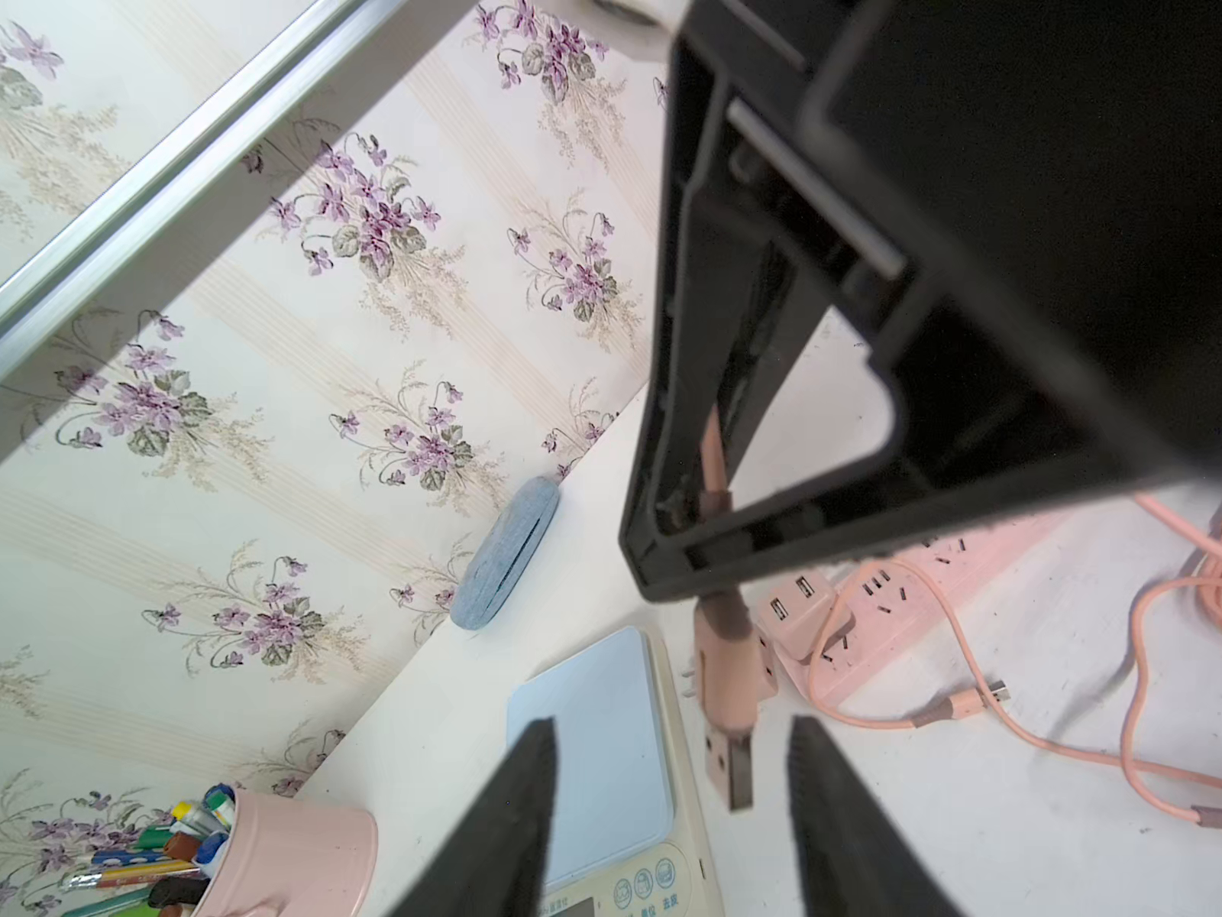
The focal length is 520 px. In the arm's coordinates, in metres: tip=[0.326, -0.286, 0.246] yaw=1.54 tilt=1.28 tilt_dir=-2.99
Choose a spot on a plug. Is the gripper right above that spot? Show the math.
Plug: at (797, 619)
Where the gripper would land: (938, 880)
Offset right in the picture ≈ -0.022 m
Offset up in the picture ≈ 0.096 m
Picture right, in the arm's axes = (cos(yaw), sin(yaw)) = (cos(1.54), sin(1.54)) = (0.031, 1.000)
Picture up, in the arm's axes = (-sin(yaw), cos(yaw)) = (-1.000, 0.031)
Move = offset right · picture right + offset up · picture up = -0.022 · (0.031, 1.000) + 0.096 · (-1.000, 0.031) = (-0.097, -0.019) m
Target = tip + move = (0.326, -0.286) + (-0.097, -0.019) = (0.229, -0.305) m
Length of the move = √((-0.097)² + (-0.019)²) = 0.099 m
Lined up (within 0.02 m)? 0.099 ≥ 0.02, so no
